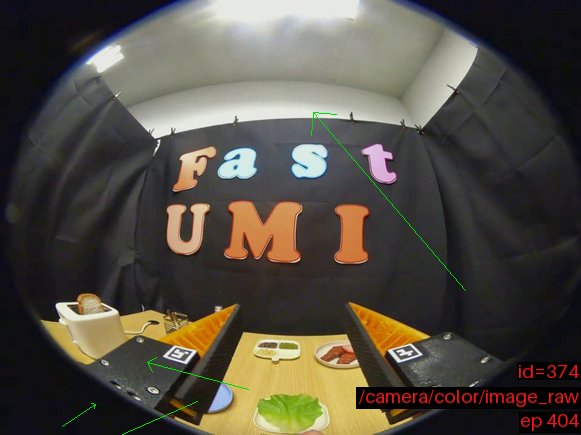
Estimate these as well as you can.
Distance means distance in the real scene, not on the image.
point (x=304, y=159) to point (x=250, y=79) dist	58.6 in
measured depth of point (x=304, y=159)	41.3 in
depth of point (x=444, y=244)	30.4 in
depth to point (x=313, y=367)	16.2 in
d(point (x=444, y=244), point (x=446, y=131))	27.9 in
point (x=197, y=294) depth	35.3 in
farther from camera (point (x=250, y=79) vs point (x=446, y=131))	Point (x=250, y=79)
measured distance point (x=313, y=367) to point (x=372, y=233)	27.9 in
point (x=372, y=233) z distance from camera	35.0 in
